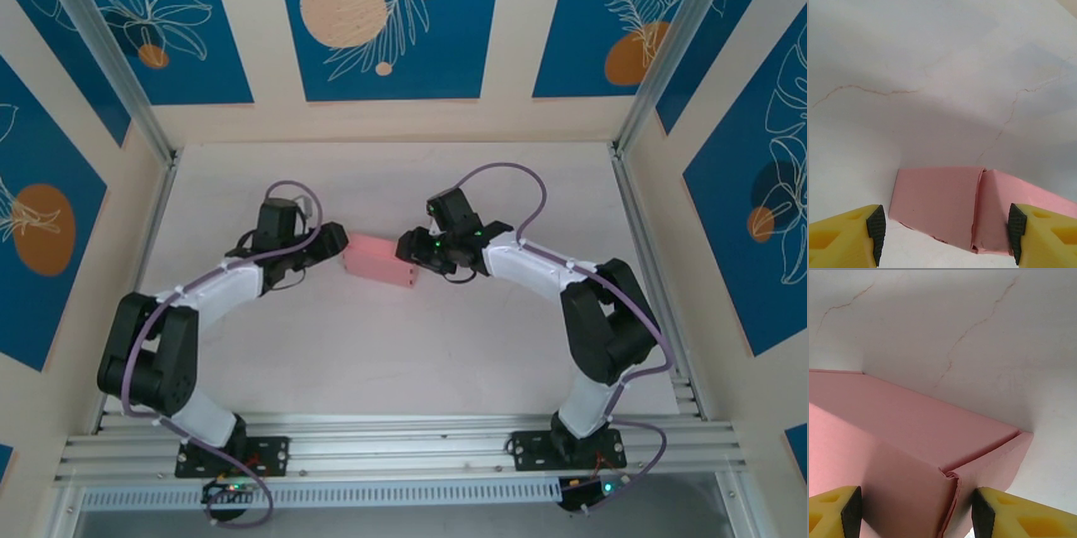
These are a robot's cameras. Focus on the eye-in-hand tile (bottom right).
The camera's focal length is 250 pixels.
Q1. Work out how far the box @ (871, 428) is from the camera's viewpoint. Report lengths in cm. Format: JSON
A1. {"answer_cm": 10.0}

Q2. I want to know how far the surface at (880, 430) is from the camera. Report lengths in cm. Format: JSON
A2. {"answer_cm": 10.1}

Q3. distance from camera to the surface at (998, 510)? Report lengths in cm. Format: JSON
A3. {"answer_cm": 7.4}

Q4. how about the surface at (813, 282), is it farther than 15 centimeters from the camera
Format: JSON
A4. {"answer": true}

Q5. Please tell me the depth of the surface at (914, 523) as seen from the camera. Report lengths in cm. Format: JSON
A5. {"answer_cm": 8.2}

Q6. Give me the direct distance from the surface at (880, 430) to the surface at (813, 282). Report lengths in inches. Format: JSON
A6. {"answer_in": 9.5}

